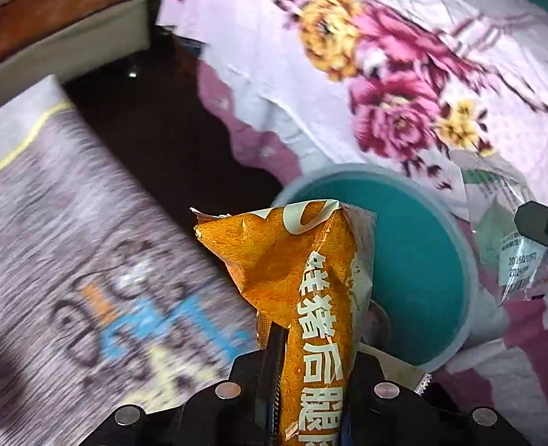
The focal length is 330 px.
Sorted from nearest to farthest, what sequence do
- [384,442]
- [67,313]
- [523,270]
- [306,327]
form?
[384,442]
[306,327]
[523,270]
[67,313]

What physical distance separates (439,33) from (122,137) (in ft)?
3.109

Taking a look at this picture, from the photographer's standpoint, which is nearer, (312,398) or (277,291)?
(312,398)

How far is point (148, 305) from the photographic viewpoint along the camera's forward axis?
19.9 cm

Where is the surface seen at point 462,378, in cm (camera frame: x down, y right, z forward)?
(25.4, 31.0, 42.8)

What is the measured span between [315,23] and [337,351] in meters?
0.408

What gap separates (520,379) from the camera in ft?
1.074

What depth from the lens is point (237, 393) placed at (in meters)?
0.073

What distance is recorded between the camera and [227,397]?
72 millimetres

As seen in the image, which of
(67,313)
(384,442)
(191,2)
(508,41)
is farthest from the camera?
(191,2)

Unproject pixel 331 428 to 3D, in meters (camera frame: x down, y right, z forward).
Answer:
(0.052, 0.014, 0.069)

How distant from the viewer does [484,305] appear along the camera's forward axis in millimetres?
347

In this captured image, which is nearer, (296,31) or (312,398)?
(312,398)

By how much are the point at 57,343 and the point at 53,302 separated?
0.030 m

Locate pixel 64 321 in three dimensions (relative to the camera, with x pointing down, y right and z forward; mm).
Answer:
(64, -148, 185)

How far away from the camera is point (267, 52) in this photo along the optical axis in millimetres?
443

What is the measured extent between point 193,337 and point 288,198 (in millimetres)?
173

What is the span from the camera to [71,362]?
0.172 meters

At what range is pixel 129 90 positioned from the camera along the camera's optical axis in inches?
42.09

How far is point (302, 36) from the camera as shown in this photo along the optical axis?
0.385 m

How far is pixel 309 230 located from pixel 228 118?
0.620m

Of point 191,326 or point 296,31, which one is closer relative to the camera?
point 191,326

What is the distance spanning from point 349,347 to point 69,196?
9.85 inches
